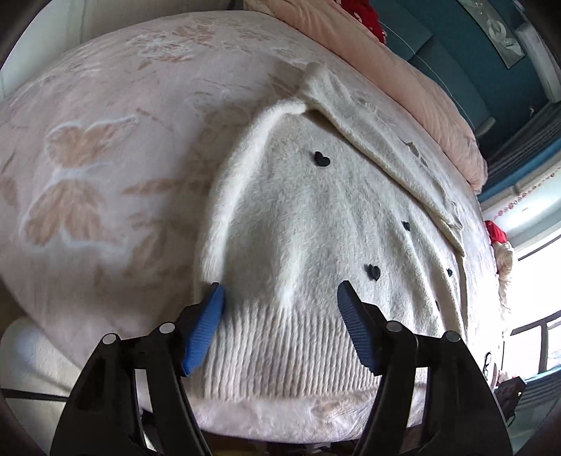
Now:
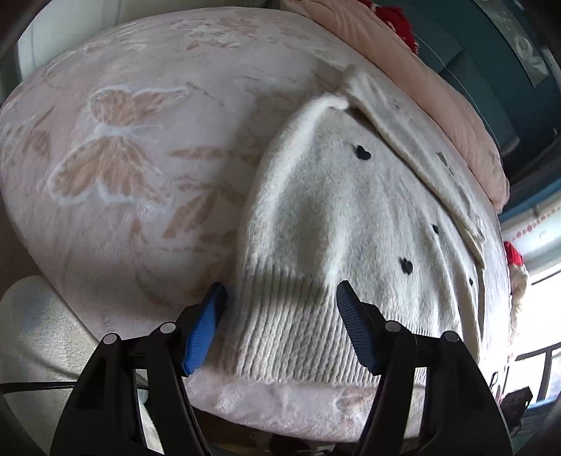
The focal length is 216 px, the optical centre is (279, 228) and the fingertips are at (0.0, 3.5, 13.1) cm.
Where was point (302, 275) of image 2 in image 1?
[256, 303]
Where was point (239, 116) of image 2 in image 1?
[188, 139]
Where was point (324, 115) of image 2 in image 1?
[278, 124]
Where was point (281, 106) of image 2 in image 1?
[233, 120]
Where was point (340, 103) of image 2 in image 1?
[297, 108]
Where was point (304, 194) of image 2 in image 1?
[254, 218]
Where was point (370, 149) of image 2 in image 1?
[330, 153]
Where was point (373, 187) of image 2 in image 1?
[333, 195]
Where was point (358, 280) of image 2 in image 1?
[318, 296]
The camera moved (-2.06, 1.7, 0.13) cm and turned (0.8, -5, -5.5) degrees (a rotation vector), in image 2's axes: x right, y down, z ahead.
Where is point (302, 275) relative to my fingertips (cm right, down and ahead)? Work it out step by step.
In image 1: (256, 303)
Lens distortion: small
With the camera's turn undone = (256, 303) rotated by (-0.8, 5, 5.5) degrees = (268, 304)
Disparity in x = 268 - 302 = -34 px
Pixels from centre = 268 - 279 = -11 px
Depth = (focal length * move right - pixels from centre * move ahead) / disparity = (216 * (-2.06) - (-11) * 0.13) / (-34) = (-444.96 - (-1.43)) / (-34) = -443.53 / (-34) = 13.0 cm
Right of the camera = (x - centre x) * depth / focal length = (302 - 279) * 13.0 / 216 = 1.4 cm
Down from the camera = (y - centre y) * depth / focal length = (275 - 228) * 13.0 / 216 = 2.8 cm
From the fingertips = (right, down, depth) - fingertips = (1.4, 2.8, 13.0) - (0.0, 3.5, 13.1) = (1.4, -0.7, -0.1) cm
Is that point where the fingertips would close? yes
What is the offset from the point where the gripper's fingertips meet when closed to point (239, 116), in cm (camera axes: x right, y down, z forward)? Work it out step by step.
In image 1: (188, 139)
Lens distortion: large, but it has little effect on this depth
With the camera's turn undone = (188, 139) rotated by (-0.8, 5, 5.5) degrees = (218, 138)
Disparity in y = 138 - 116 = 22 px
Pixels from centre = 138 - 228 = -90 px
Depth = (focal length * move down - pixels from centre * move ahead) / disparity = (216 * 1.7 - (-90) * 0.13) / 22 = (367.2 - (-11.7)) / 22 = 378.9 / 22 = 17.2 cm
Right of the camera ≈ -3.6 cm
Down from the camera ≈ -10.0 cm
From the fingertips = (right, down, depth) - fingertips = (-3.6, -10.0, 17.2) - (0.0, 3.5, 13.1) = (-3.6, -13.5, 4.1) cm
Is that point where the fingertips would close? no
